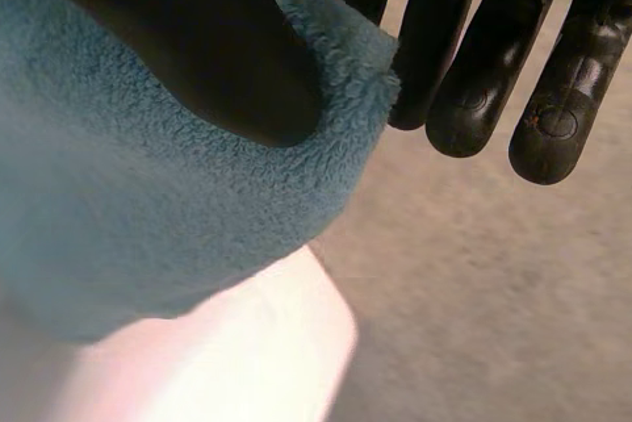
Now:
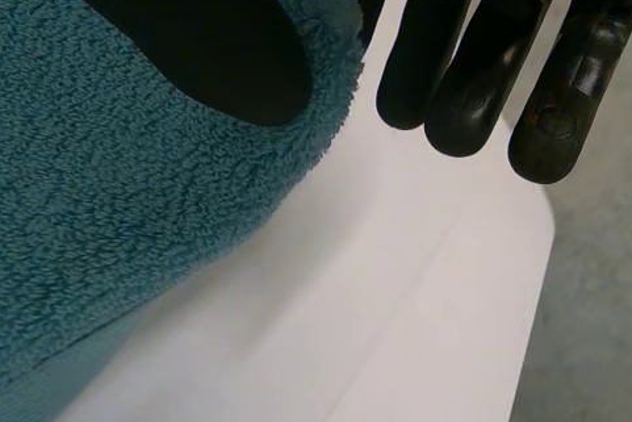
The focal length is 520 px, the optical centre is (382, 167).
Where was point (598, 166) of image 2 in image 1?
[384, 285]
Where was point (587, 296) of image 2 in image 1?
[391, 385]
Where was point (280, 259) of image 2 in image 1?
[104, 412]
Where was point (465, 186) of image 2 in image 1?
[265, 322]
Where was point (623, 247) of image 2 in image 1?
[410, 344]
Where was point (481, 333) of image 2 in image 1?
out of view
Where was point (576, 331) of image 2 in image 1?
[387, 415]
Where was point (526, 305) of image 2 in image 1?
[317, 406]
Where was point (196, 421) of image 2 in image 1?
out of view
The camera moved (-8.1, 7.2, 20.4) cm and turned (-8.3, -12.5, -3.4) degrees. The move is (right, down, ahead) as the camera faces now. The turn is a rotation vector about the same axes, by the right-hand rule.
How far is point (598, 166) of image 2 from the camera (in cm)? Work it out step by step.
Same point in image 1: (384, 285)
Lens distortion: small
Corrected for the turn = (384, 285) rotated by (8.3, 12.5, 3.4) degrees = (493, 213)
Disparity in x = 493 - 598 = -105 px
Pixels from centre = 493 - 382 = 111 px
Depth = (focal length · move right - pixels from centre · move ahead) / disparity = (520 · (-8.1) - 111 · 20.4) / (-105) = (-4212 - 2264.4) / (-105) = -6476.4 / (-105) = 61.7 cm
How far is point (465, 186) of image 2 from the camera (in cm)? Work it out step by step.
Same point in image 1: (265, 322)
Lens distortion: small
Corrected for the turn = (265, 322) rotated by (8.3, 12.5, 3.4) degrees = (376, 236)
Disparity in x = 376 - 465 = -89 px
Pixels from centre = 376 - 382 = -6 px
Depth = (focal length · move right - pixels from centre · move ahead) / disparity = (520 · (-8.1) - (-6) · 20.4) / (-89) = (-4212 - (-122.4)) / (-89) = -4089.6 / (-89) = 46.0 cm
